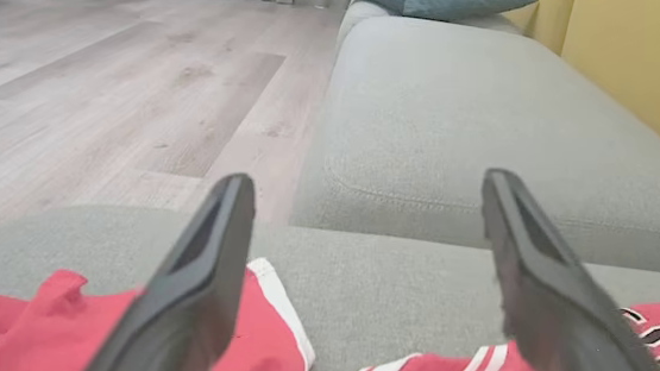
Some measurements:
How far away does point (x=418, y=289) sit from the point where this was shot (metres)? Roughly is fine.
roughly 0.41 metres
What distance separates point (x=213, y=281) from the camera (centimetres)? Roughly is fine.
roughly 8 centimetres
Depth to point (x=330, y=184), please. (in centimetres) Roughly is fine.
roughly 67 centimetres
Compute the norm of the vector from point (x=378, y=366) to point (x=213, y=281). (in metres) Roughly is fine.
roughly 0.24 metres
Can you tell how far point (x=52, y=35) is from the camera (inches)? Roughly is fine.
roughly 91 inches
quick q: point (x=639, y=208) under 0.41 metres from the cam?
no
